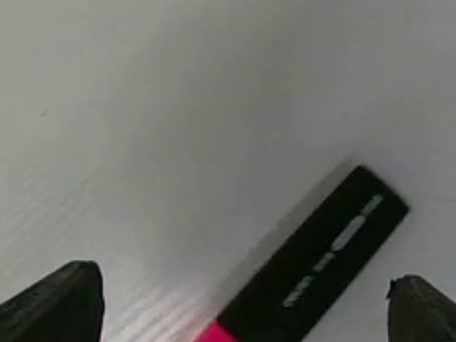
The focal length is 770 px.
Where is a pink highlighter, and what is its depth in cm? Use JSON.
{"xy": [299, 282], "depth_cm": 25.5}
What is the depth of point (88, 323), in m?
0.141
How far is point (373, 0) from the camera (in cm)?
26.2
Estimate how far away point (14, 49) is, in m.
0.262
